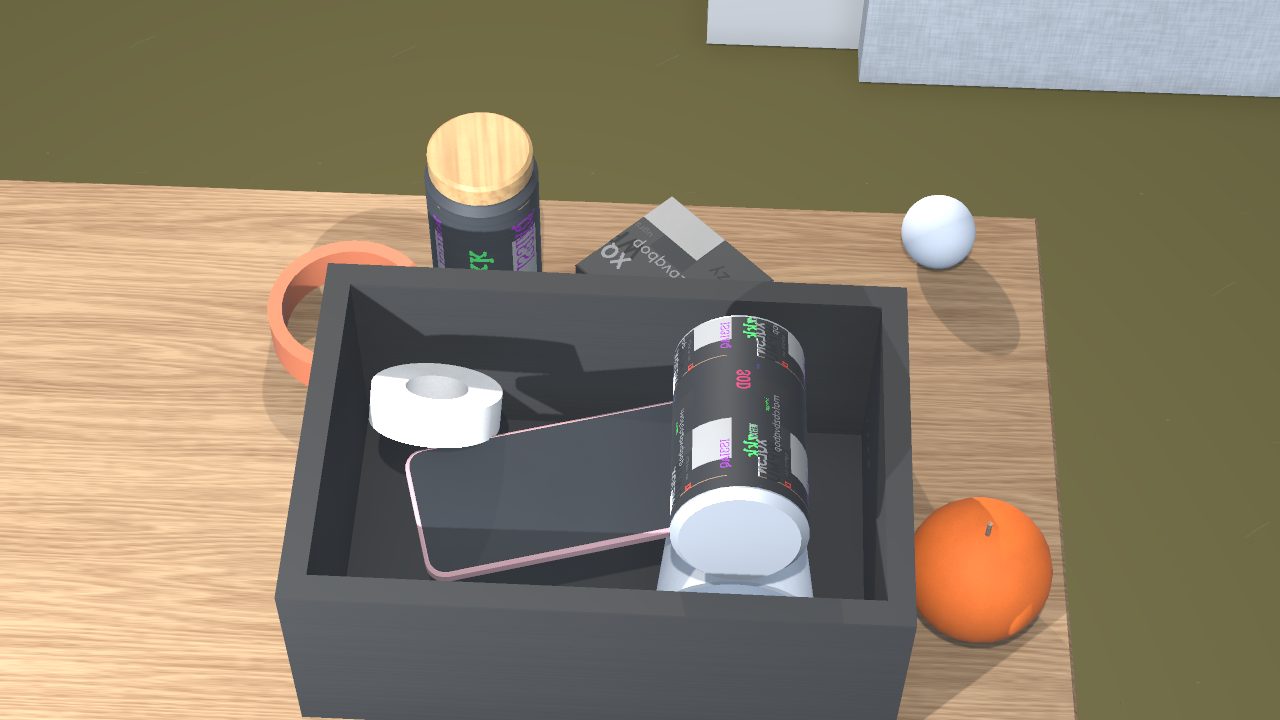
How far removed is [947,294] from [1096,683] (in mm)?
1004

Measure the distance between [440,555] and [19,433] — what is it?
0.954 ft

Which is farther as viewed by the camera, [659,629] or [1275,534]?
[1275,534]

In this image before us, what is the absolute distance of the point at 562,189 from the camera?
102.47 inches

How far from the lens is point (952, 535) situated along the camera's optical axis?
1.164m

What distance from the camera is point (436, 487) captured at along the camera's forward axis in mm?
1148

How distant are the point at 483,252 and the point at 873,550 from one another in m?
0.266

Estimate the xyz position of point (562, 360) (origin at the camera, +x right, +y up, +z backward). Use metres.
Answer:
(-0.041, 0.000, -1.232)

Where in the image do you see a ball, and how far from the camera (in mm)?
[938, 231], 1318 mm

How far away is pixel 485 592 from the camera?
1080 mm

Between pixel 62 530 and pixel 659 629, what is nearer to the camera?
pixel 659 629

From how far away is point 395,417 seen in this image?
3.761ft

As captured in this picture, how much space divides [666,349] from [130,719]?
33.5 centimetres

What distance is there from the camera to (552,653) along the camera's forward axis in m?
1.108

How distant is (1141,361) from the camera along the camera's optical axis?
2.470m

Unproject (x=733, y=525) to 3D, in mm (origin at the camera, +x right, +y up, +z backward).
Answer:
(44, -77, -1075)

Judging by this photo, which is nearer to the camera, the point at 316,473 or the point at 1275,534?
the point at 316,473

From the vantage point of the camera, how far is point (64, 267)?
134.3cm
